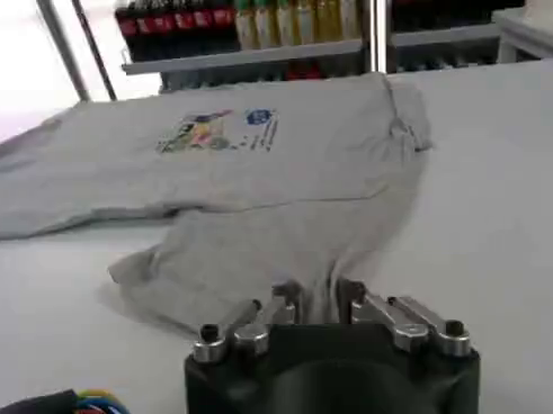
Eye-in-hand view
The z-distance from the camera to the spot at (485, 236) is 9.0 inches.
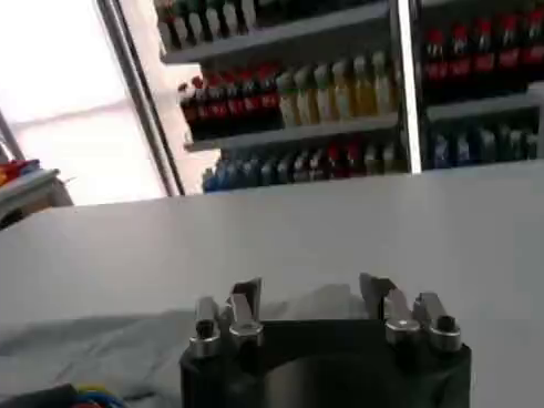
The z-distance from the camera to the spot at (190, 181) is 98.0 inches.
